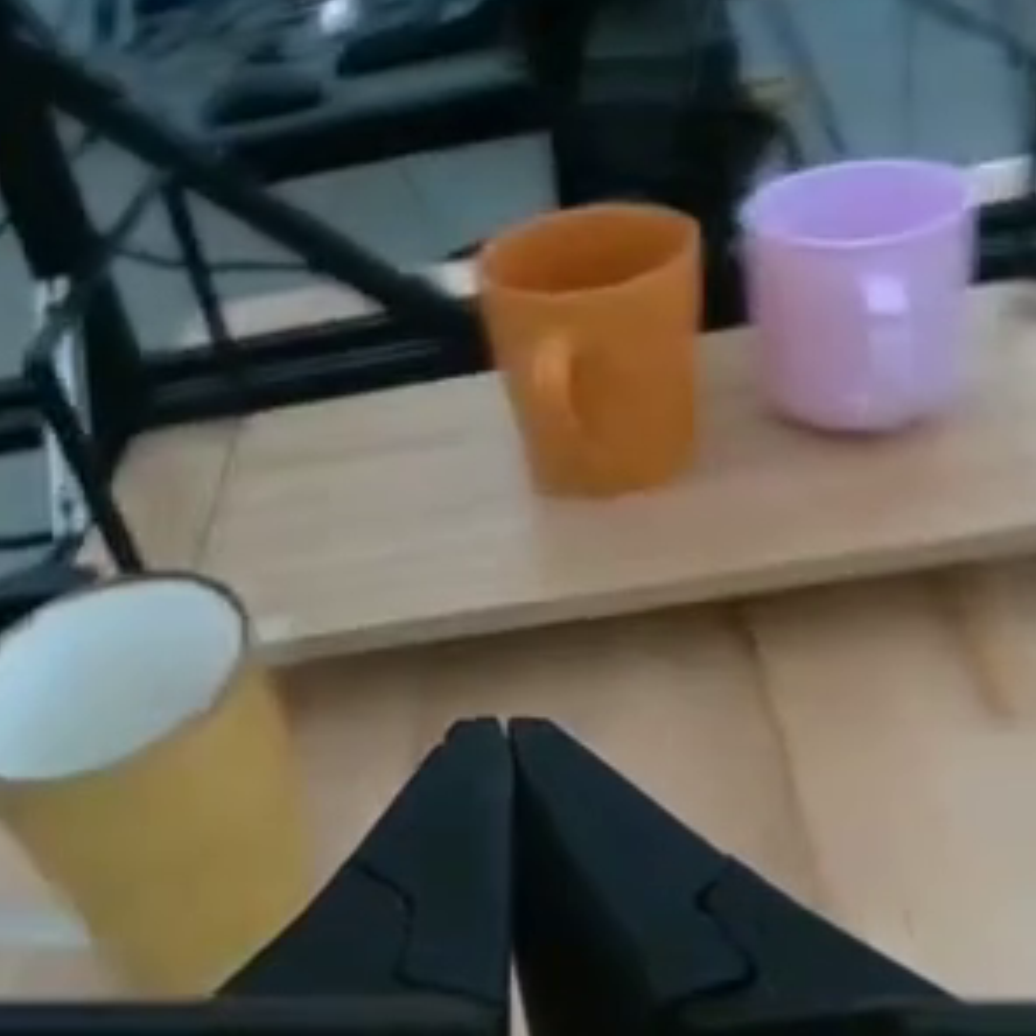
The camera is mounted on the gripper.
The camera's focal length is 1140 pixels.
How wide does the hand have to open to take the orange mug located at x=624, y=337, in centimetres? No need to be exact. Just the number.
8

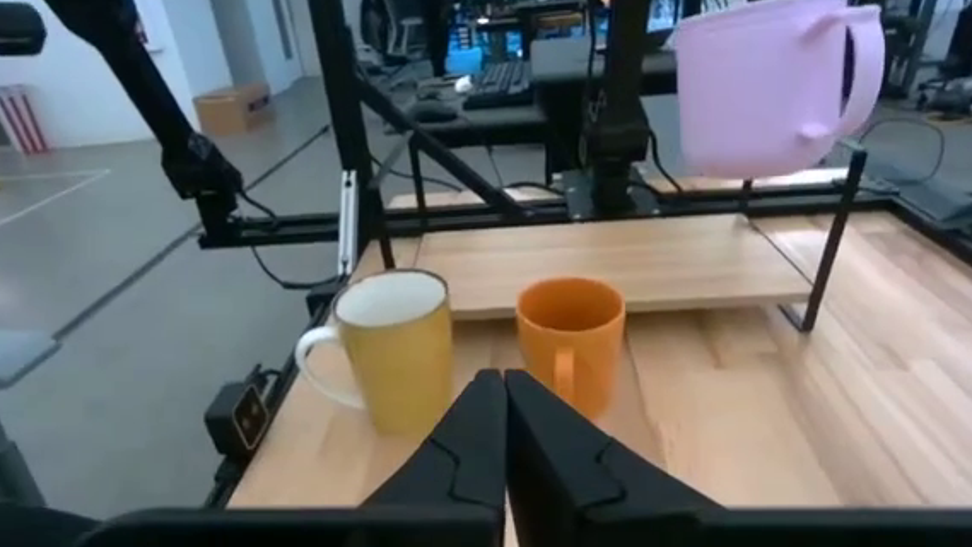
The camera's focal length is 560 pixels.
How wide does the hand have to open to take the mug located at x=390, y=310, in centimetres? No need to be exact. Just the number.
12

